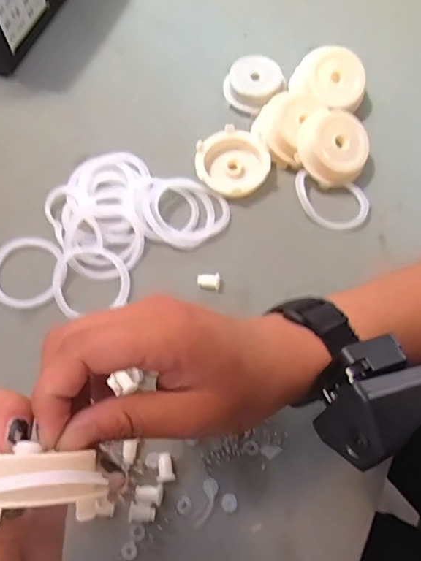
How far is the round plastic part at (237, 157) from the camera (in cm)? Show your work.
Opposite edges: (194, 162), (271, 162)
Real size ≈ 6.4 cm
Size in pixels = 271 - 194 = 77 px
Focal length ≈ 480 px
Distance = focal length * real size / size in pixels = 480 * 6.4 / 77 = 39.9 cm
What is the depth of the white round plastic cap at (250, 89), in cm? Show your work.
Opposite edges: (229, 104), (275, 61)
Real size ≈ 5.6 cm
Size in pixels = sqrt((275 - 229)^2 + (104 - 61)^2) = 63 px
Distance = focal length * real size / size in pixels = 480 * 5.6 / 63 = 42.7 cm
